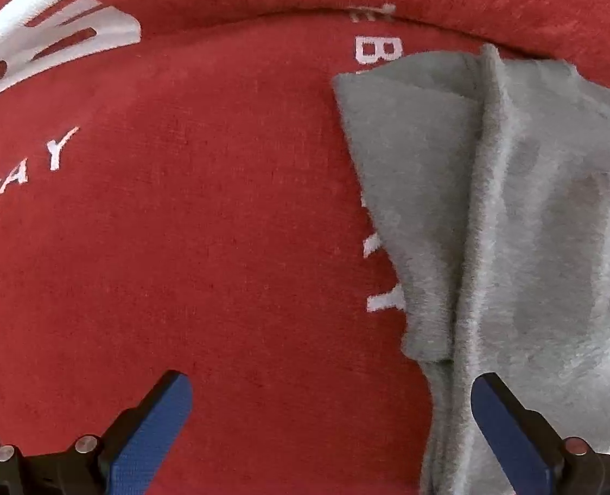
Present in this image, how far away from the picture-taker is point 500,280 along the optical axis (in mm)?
189

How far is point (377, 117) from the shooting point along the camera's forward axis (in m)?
0.211

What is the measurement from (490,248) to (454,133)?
0.085 meters

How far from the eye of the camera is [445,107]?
21.1cm

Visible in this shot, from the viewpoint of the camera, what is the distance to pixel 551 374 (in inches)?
6.82

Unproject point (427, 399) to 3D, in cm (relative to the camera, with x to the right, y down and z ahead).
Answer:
(8.0, 9.9, 19.3)

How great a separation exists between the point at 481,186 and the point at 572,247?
0.092 metres

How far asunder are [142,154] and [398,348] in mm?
223

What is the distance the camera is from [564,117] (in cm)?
22.5

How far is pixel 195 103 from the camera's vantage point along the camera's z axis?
8.76 inches

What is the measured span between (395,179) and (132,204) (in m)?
0.180

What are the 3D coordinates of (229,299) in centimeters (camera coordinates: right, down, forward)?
(-4.6, 3.1, 19.9)

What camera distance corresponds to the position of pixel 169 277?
0.664 ft

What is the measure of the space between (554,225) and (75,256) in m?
0.352

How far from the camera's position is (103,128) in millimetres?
220

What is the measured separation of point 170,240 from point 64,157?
0.130 m

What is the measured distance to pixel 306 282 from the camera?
201 millimetres

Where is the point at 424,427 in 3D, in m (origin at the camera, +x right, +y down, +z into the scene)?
(0.079, 0.120, 0.191)
